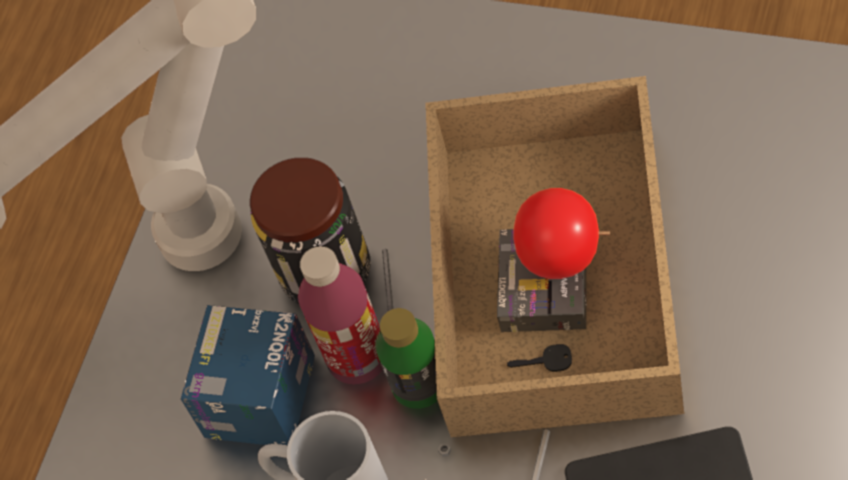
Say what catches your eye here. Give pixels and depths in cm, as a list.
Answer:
- bottle (408, 358): 156.8 cm
- key (548, 358): 163.4 cm

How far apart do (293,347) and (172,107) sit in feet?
0.752

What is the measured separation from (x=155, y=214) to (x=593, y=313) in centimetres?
41.7

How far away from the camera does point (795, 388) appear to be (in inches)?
62.57

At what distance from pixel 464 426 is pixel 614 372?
14.4 cm

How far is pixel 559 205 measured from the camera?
1.590 m

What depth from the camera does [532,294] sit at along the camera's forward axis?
1639mm

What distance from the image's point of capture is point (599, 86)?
1689 millimetres

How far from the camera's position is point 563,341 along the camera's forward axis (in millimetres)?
1644

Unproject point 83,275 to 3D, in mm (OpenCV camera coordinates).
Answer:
(-477, 50, 2637)

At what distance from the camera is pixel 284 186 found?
5.323ft

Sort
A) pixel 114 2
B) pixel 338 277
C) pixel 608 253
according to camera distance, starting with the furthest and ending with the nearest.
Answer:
pixel 114 2, pixel 608 253, pixel 338 277

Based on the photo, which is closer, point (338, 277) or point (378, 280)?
point (338, 277)

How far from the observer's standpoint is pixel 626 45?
1.800 m

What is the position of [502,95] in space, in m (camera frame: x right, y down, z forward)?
(0.071, -0.130, 1.701)

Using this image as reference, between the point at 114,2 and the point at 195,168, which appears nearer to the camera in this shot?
the point at 195,168

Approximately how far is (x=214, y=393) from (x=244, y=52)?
42.5cm

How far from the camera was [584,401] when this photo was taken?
156.7 centimetres
